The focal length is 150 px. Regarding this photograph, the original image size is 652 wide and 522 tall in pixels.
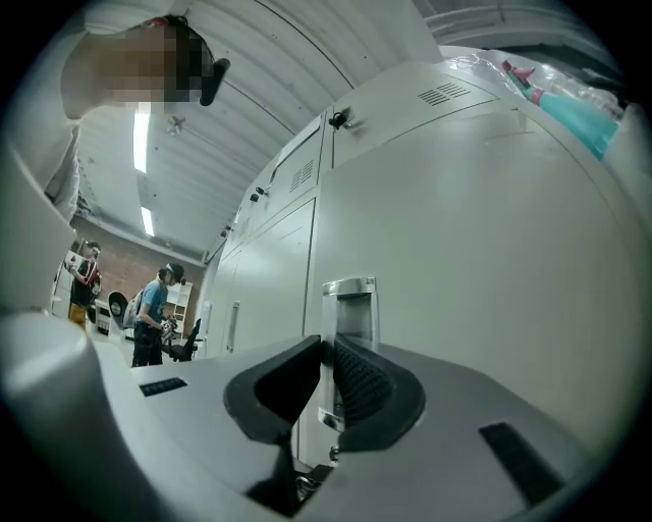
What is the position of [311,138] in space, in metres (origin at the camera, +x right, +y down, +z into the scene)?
(-0.041, -0.331, 0.352)

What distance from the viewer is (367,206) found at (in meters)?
0.137

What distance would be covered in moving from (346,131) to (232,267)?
42.9 centimetres

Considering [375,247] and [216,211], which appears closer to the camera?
[375,247]

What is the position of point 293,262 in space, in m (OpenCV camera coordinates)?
(-0.042, 0.003, 0.196)

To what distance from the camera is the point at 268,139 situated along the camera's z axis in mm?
1301

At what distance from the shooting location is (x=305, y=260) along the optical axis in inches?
7.13

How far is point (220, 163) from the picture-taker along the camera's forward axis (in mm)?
1493

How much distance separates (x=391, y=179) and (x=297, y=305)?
160 millimetres

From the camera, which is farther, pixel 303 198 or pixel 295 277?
pixel 303 198

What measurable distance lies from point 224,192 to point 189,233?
1942mm

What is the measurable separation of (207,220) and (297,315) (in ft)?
11.051

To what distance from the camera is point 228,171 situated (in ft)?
5.310

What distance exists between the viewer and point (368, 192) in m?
0.140

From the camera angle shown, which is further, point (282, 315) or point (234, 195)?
point (234, 195)

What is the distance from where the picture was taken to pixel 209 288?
3.254m

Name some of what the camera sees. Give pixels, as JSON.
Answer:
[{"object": "locker door handle", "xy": [350, 305]}]

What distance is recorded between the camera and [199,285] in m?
3.561
